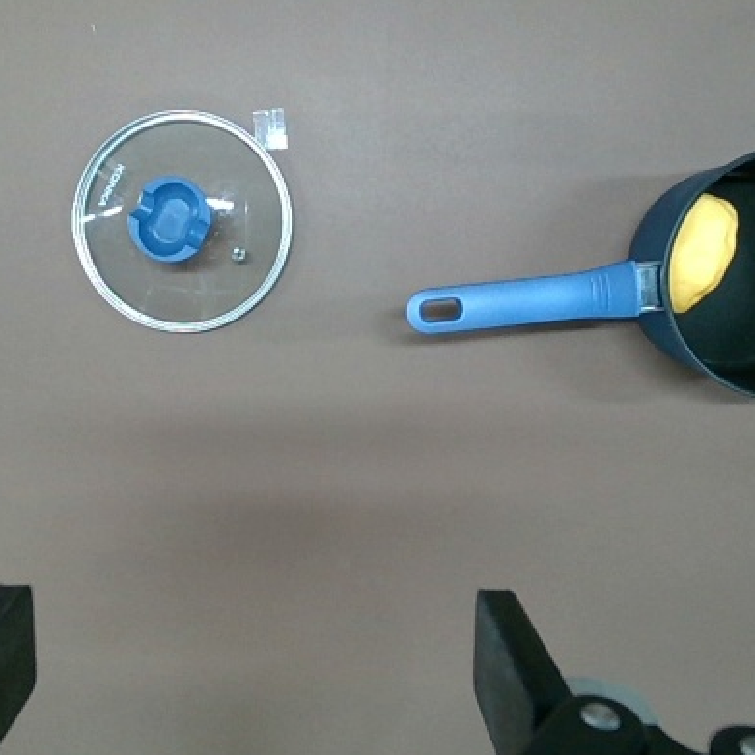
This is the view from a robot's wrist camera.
Need the yellow potato's length. (Unit: inches) Just the number.
3.3

The blue knob — how wide is it in reality in inches? Just the number.
2.1

Estimate how far from the lens the yellow potato is. (Unit: inches) Just the number.
20.6

